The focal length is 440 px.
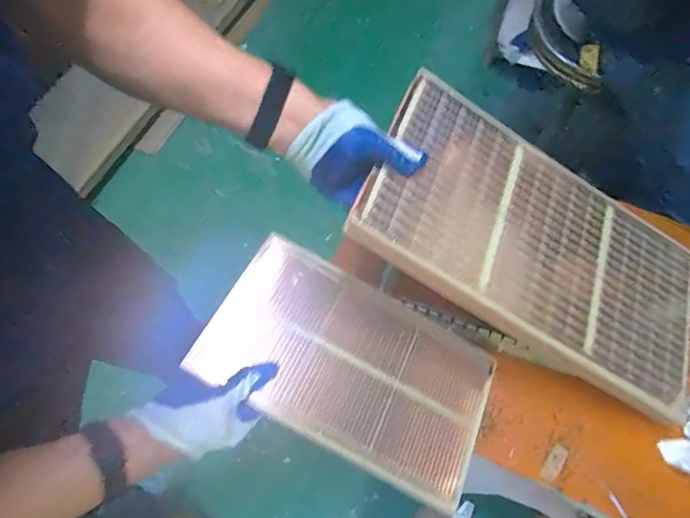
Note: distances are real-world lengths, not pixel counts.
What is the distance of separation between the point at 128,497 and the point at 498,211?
1.00 m

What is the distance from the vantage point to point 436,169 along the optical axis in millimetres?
522

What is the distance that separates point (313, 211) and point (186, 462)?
86.3 centimetres

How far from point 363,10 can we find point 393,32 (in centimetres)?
17.5

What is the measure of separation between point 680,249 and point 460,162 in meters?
0.37

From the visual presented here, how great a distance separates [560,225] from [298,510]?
94.7 centimetres

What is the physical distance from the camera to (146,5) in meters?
0.39

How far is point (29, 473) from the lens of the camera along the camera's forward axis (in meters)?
0.38

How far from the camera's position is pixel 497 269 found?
50.6cm

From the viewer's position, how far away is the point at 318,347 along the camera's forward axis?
54.9 centimetres

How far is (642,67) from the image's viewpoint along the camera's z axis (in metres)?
0.78

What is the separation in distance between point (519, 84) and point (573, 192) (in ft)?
3.90

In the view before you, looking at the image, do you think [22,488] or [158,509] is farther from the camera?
[158,509]

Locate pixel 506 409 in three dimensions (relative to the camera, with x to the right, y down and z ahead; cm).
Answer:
(22.4, 20.7, 60.5)

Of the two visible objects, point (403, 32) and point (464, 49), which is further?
point (403, 32)

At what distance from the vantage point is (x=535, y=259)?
1.758 ft

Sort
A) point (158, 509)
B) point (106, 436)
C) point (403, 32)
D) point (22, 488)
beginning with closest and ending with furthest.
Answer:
point (22, 488), point (106, 436), point (158, 509), point (403, 32)

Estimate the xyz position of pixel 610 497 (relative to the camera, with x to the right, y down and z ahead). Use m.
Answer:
(0.336, 0.301, 0.548)

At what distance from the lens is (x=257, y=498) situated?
1115mm

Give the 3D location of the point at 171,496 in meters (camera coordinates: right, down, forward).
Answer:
(-0.416, 0.571, 1.087)

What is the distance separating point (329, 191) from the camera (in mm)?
512

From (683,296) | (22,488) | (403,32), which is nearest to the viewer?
(22,488)

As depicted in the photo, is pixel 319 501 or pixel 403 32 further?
pixel 403 32
